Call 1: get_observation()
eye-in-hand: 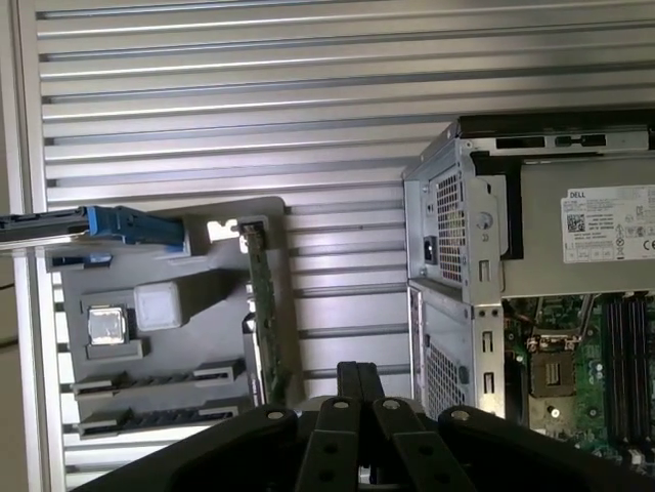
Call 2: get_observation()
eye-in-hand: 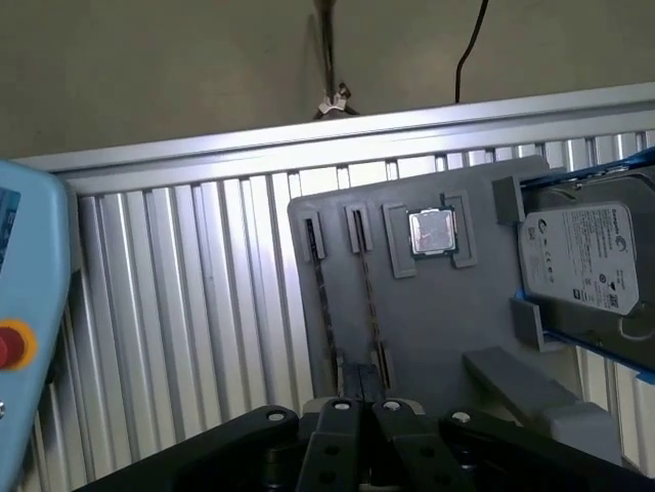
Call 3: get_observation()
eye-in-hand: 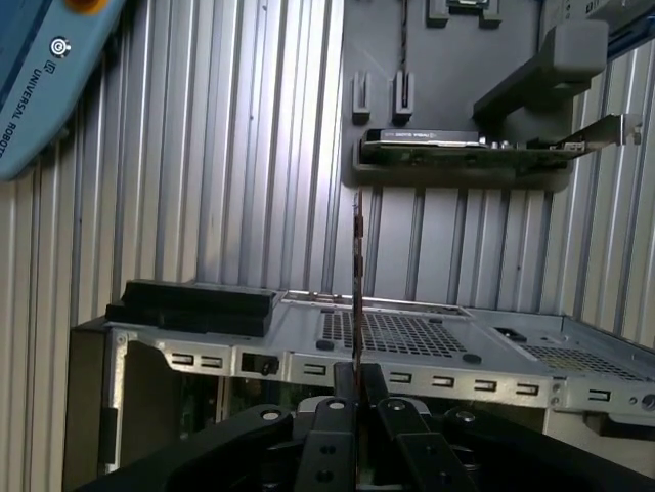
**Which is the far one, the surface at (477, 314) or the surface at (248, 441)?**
the surface at (477, 314)

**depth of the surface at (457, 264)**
0.374 m

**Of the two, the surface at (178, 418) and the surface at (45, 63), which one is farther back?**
the surface at (178, 418)

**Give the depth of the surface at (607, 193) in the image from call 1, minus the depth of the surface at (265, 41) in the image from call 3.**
-0.132 m

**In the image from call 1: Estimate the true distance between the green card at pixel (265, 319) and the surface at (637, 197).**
0.262 m

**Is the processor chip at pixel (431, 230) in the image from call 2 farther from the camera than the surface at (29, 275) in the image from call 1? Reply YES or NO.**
NO

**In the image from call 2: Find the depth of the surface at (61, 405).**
0.332 m

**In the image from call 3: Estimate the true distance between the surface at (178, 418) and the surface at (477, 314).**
0.291 m

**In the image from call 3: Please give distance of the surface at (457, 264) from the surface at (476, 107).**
0.140 m

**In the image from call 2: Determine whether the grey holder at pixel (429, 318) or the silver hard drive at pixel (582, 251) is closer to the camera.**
the silver hard drive

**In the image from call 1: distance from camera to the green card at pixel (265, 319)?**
0.326 m

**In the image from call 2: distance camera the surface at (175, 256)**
0.327 m

